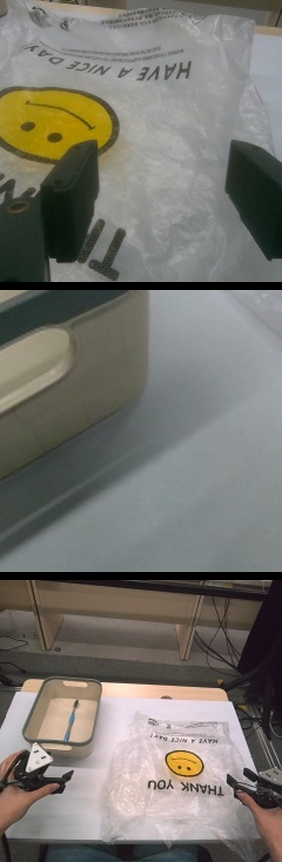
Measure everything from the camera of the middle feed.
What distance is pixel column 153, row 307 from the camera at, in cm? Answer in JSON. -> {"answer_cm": 25.6}
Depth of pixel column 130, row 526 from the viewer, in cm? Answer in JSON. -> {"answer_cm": 18.4}
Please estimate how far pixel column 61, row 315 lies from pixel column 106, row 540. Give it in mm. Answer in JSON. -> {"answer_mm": 92}
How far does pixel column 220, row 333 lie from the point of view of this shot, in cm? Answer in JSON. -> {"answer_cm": 24.0}
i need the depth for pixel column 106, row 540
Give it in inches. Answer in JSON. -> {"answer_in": 7.1}
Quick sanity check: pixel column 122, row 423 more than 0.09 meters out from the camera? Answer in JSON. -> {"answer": true}
